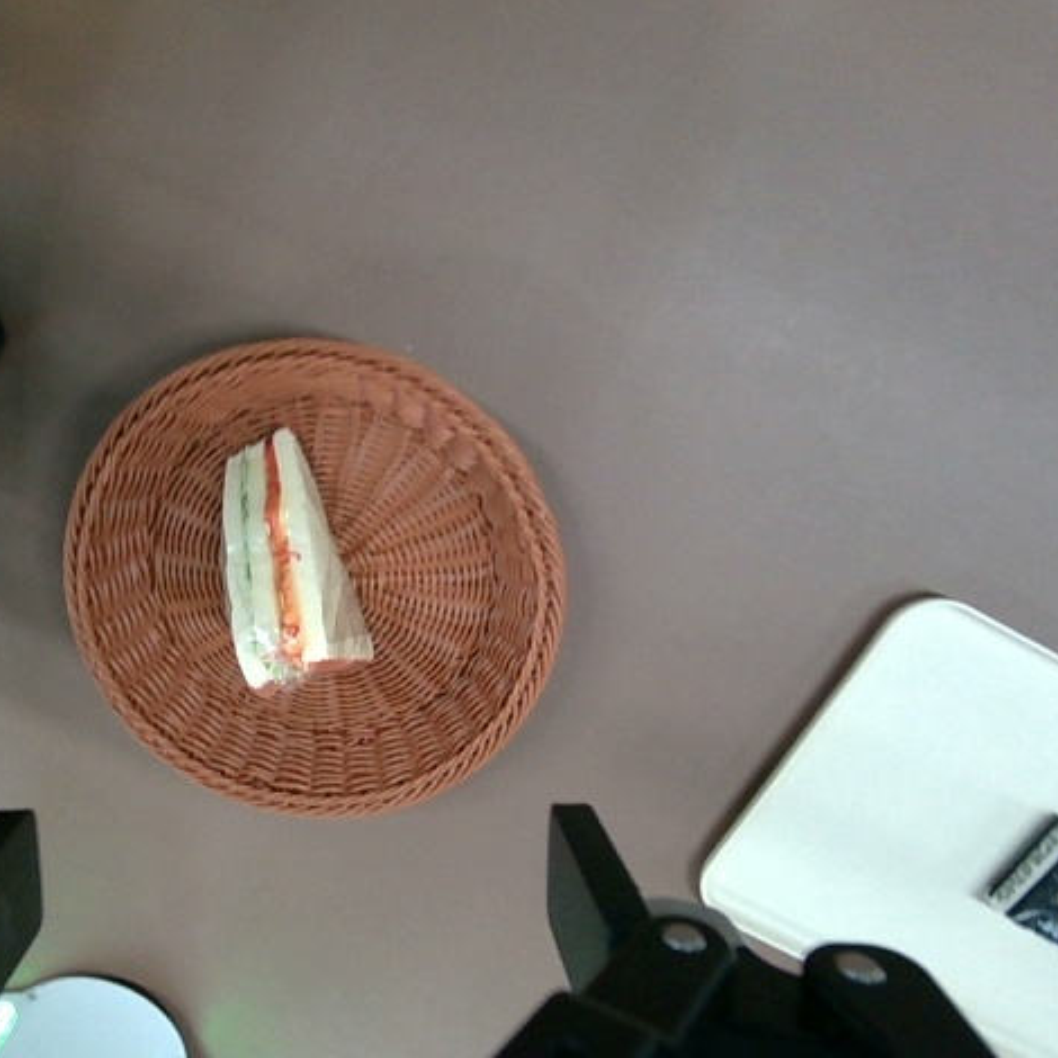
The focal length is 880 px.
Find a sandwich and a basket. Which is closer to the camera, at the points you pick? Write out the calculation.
Sandwich: pixel (284, 568), depth: about 46.1 cm
Basket: pixel (446, 723), depth: about 54.9 cm
Comparison: 46.1 < 54.9
Closer to the camera: sandwich
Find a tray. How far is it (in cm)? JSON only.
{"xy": [897, 813], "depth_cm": 57.4}
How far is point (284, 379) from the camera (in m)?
0.49
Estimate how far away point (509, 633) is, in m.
0.53
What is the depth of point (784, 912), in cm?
60.2
